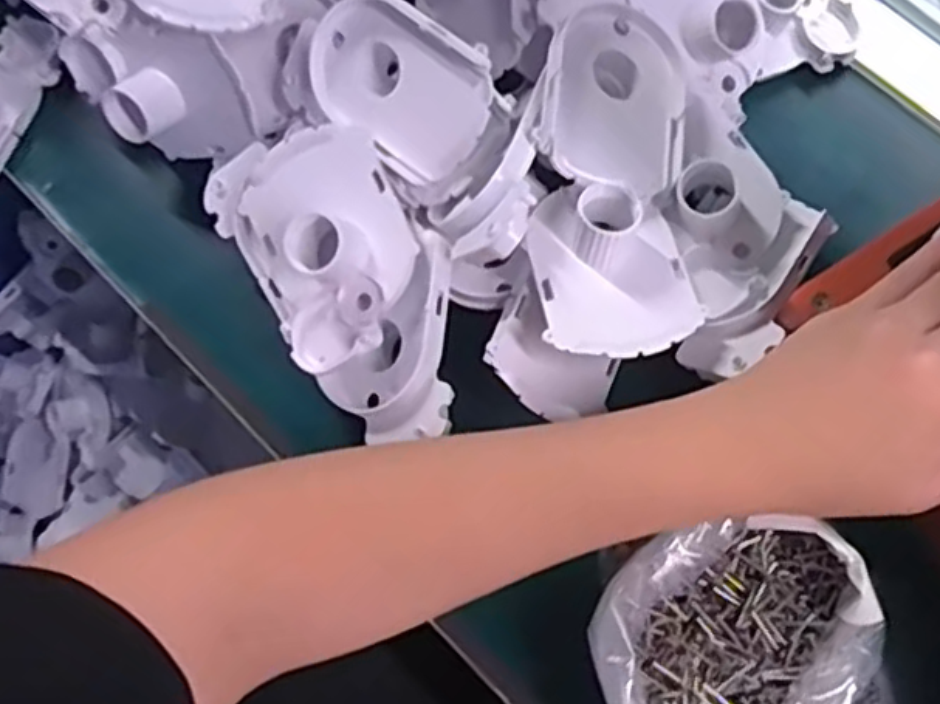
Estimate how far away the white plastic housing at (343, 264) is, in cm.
38.4
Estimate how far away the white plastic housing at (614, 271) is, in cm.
36.4
